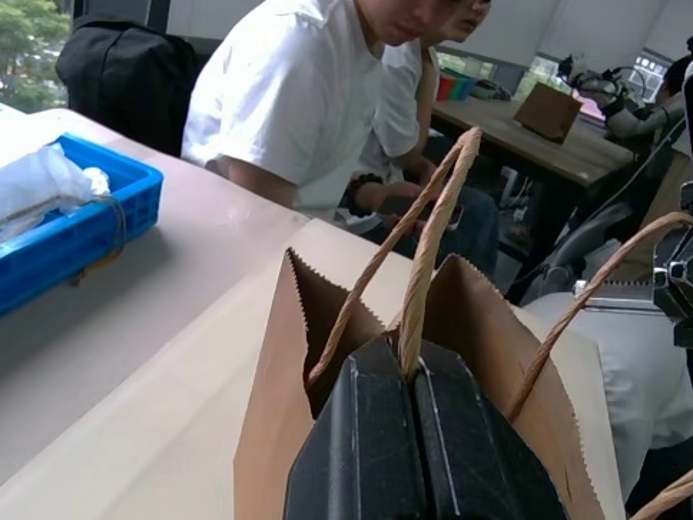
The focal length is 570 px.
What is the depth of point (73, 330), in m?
0.42
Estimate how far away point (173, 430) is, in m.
0.38
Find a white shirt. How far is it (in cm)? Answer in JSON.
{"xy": [285, 93], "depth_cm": 78.0}
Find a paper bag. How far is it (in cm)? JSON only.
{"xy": [460, 313], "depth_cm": 17.4}
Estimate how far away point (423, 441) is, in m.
0.07
